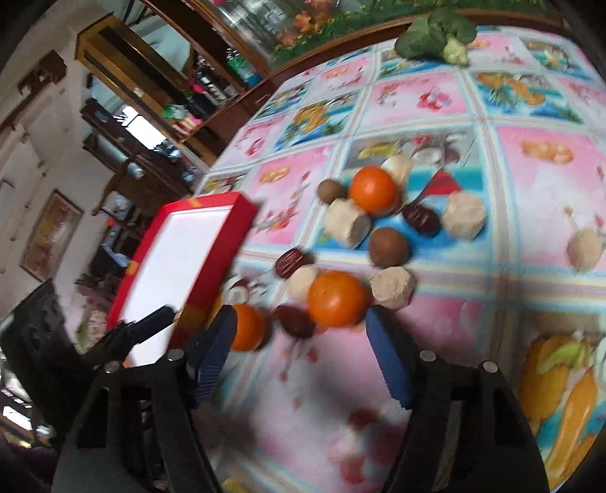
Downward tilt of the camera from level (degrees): 43
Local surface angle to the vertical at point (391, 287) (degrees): 84
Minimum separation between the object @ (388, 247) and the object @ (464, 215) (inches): 0.9
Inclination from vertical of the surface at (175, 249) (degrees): 87
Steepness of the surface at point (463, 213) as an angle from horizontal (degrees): 9
